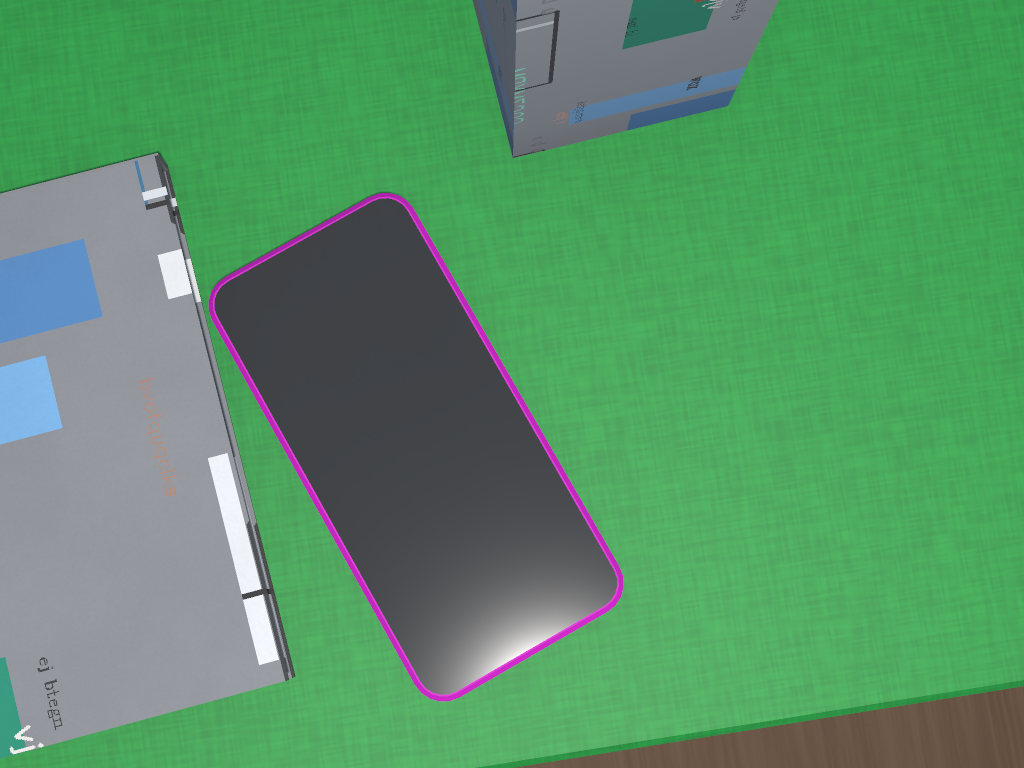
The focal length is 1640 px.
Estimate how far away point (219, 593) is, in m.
0.471
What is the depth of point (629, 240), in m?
0.499
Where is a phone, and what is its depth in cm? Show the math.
Position in the image: (415, 446)
Endpoints: (299, 236), (533, 654)
Span in pixels = sqrt((533 - 299)^2 + (654 - 236)^2) = 479 px
Physical span ≈ 14.2 cm
Depth = focal length * physical span / span in pixels = 1640 * 14.2 / 479 = 48.6 cm
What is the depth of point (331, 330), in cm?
48.7
